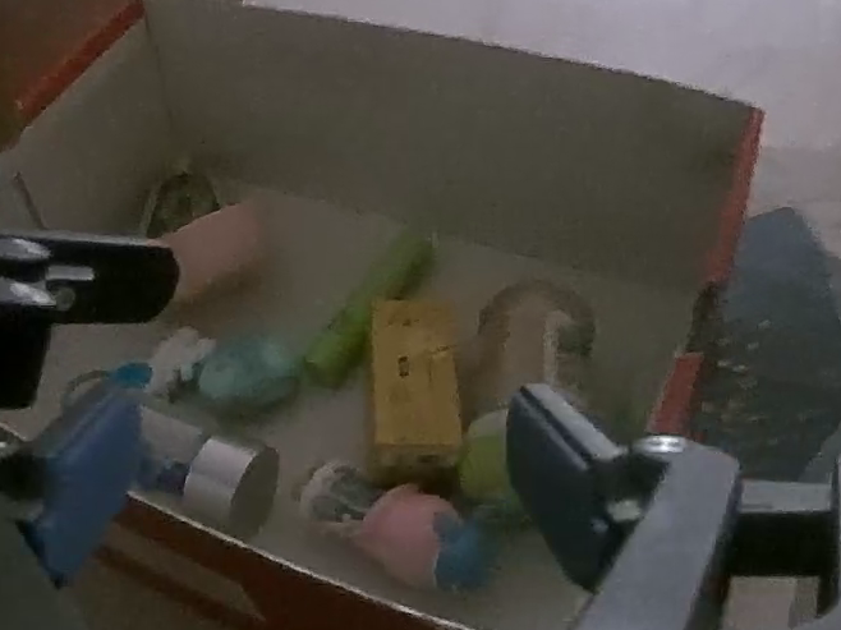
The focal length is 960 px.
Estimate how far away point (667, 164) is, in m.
0.35
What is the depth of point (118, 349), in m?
0.41
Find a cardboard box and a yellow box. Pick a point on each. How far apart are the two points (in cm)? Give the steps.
Cardboard box: pixel (592, 180), depth ≈ 37.2 cm
Yellow box: pixel (414, 389), depth ≈ 33.6 cm
Gap in the image plane ≈ 10.5 cm
Depth gap = 37.2 − 33.6 = 3.6 cm
Straight-line distance = √(gap in the image plane² + depth gap²) = √(10.5² + 3.6²) = 11.1 cm
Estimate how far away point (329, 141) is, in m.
0.43
